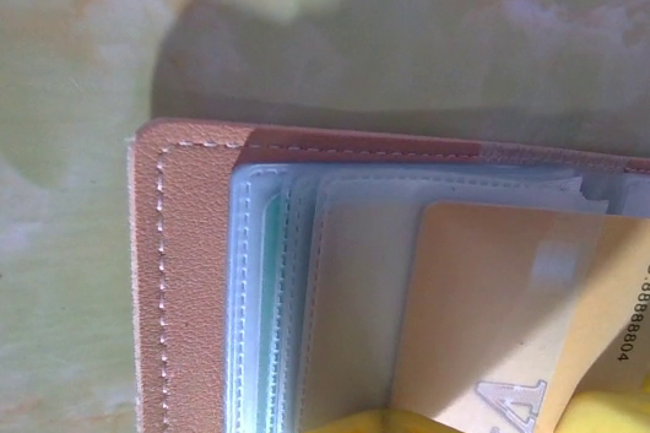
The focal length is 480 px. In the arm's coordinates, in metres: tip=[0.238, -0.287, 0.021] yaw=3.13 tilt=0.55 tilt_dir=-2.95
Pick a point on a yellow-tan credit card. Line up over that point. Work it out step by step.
Yellow-tan credit card: at (514, 317)
Spot straight below the gripper: (384, 405)
Offset right in the picture ~ 0.024 m
Offset up in the picture ~ 0.017 m
Picture right, in the arm's axes = (cos(yaw), sin(yaw)) = (cos(3.13), sin(3.13)) = (-1.000, 0.012)
Picture up, in the arm's axes = (-sin(yaw), cos(yaw)) = (-0.012, -1.000)
Move = offset right * picture right + offset up * picture up = 0.024 * (-1.000, 0.012) + 0.017 * (-0.012, -1.000) = (-0.024, -0.017) m
Goal = tip + move = (0.238, -0.287) + (-0.024, -0.017) = (0.214, -0.304) m
Distance to move = sqrt((-0.024)**2 + (-0.017)**2) = 0.029 m
Lined up already (within 0.02 m)? 0.029 >= 0.02, so no
